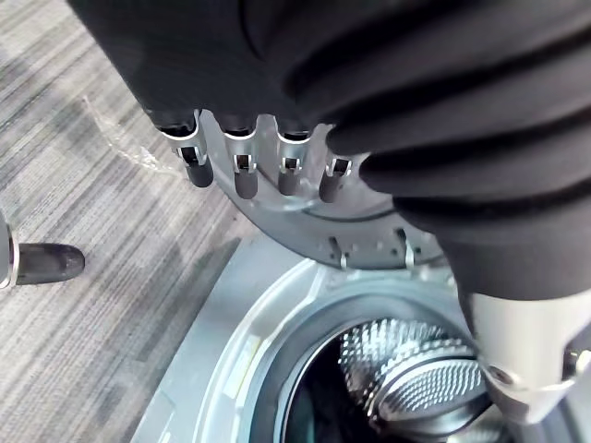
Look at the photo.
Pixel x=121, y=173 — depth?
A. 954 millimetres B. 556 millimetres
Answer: B. 556 millimetres
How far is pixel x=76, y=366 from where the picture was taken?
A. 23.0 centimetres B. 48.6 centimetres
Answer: B. 48.6 centimetres
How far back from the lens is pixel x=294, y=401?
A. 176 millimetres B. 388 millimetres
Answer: B. 388 millimetres
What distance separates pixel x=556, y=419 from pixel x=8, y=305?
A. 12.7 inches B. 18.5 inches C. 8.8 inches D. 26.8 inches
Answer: D. 26.8 inches
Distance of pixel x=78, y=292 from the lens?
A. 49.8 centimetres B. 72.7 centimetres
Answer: A. 49.8 centimetres
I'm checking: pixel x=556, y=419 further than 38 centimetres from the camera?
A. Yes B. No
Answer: B. No
